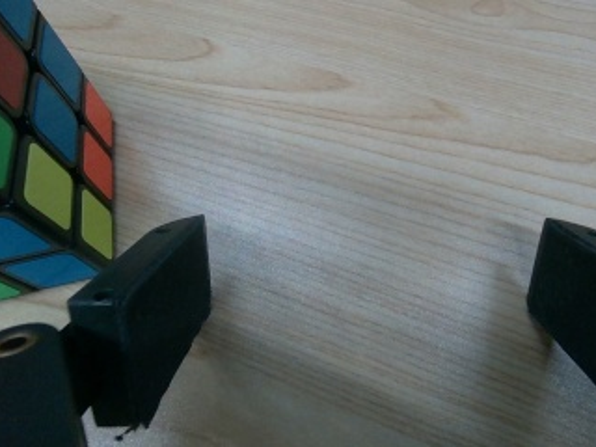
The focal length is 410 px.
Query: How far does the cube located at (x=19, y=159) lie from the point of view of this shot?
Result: 8.1 cm.
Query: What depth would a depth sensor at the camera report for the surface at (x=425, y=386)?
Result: 8.9 cm.
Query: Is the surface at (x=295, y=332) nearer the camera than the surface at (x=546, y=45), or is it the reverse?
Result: The surface at (x=295, y=332).
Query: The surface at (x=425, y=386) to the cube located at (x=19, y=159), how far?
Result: 9.5 cm.
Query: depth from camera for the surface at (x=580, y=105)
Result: 12.3 cm.
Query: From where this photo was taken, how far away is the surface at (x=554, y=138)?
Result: 11.7 cm.
